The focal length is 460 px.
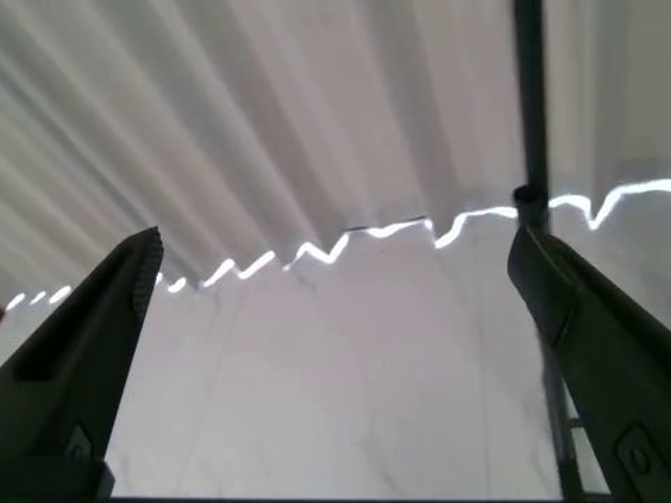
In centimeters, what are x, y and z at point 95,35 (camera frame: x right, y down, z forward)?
(-57.8, -52.3, 104.4)

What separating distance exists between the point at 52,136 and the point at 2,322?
1.355 meters

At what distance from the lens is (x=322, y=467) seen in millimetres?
1110

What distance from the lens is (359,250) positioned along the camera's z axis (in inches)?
61.41

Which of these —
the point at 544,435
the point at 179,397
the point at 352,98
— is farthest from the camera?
the point at 179,397

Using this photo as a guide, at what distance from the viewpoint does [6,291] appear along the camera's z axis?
2019mm

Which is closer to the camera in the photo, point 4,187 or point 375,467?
point 375,467

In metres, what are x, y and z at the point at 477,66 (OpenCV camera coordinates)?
(0.336, -0.442, 1.109)

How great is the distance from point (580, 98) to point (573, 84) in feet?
0.136

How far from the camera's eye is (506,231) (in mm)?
1366

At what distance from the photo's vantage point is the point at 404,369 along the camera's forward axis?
1.208 metres

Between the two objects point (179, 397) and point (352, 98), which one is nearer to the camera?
point (352, 98)

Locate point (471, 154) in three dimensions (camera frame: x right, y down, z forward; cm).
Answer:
(38.2, -27.4, 131.3)

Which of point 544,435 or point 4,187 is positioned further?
point 4,187

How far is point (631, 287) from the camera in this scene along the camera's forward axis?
113.4 cm

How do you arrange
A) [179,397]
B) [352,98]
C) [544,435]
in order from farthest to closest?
[179,397]
[352,98]
[544,435]

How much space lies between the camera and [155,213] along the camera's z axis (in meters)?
1.484

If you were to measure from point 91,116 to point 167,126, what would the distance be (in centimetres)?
21.5

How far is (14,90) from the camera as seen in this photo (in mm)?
1173

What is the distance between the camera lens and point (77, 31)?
3.409ft

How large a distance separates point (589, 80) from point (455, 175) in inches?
16.21

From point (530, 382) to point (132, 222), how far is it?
1304 mm

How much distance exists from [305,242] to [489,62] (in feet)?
2.694
